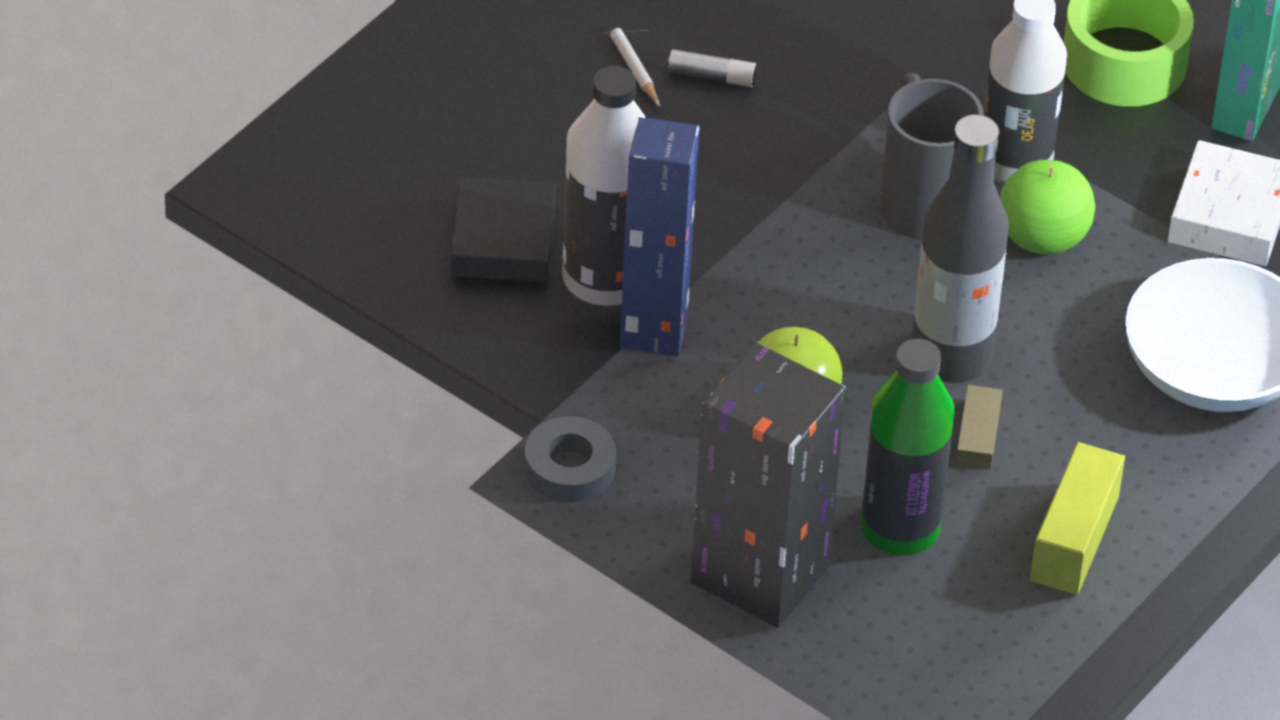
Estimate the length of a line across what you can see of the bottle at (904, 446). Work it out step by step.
Real size ≈ 5.5 cm
Endpoints: (869, 443), (949, 451)
Size in pixels = √((949 − 869)² + (451 − 443)²) = 80 px
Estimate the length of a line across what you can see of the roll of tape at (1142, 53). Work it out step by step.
Real size ≈ 9.2 cm
Endpoints: (1066, 53), (1188, 53)
Size in pixels = 1188 − 1066 = 122 px
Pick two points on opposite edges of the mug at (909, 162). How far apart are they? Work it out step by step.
Real size ≈ 11.4 cm
Endpoints: (883, 217), (949, 81)
Size in pixels = √((949 − 883)² + (217 − 81)²) = 151 px
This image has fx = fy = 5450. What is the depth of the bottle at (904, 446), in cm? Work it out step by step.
Depth = focal length × real size ÷ size in pixels = 5450 × 5.5 ÷ 80 = 374.7 cm
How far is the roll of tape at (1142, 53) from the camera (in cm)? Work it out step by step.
Depth = focal length × real size ÷ size in pixels = 5450 × 9.2 ÷ 122 = 411.0 cm
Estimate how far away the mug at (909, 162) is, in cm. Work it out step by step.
Depth = focal length × real size ÷ size in pixels = 5450 × 11.4 ÷ 151 = 411.5 cm
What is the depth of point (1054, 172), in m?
4.012
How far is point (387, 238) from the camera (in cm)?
403.4
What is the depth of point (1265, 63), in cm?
406.9
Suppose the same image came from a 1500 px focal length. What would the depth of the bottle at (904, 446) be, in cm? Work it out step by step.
Depth = focal length × real size ÷ size in pixels = 1500 × 5.5 ÷ 80 = 103.1 cm
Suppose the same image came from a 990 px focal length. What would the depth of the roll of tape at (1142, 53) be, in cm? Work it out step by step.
Depth = focal length × real size ÷ size in pixels = 990 × 9.2 ÷ 122 = 74.7 cm
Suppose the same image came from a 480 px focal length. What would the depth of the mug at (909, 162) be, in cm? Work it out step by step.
Depth = focal length × real size ÷ size in pixels = 480 × 11.4 ÷ 151 = 36.2 cm
